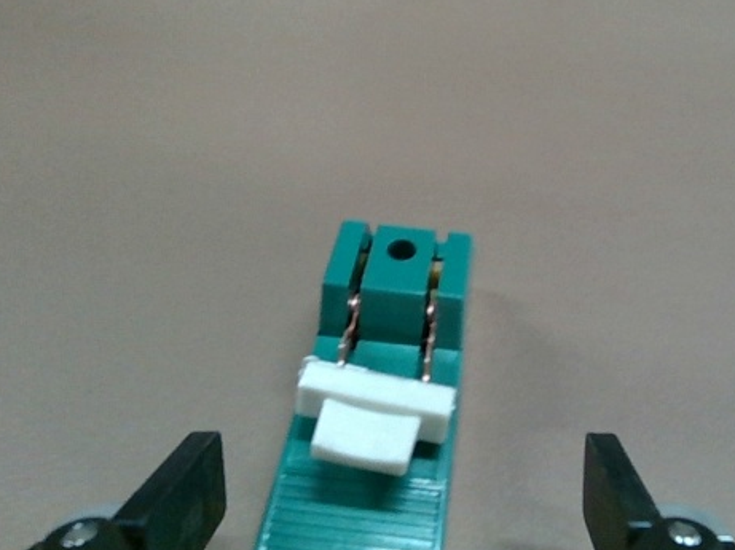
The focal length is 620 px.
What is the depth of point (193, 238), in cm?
24.8
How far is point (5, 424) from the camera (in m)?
0.19
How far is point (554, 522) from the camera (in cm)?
17.6
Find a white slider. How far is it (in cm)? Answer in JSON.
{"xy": [372, 415], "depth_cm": 14.8}
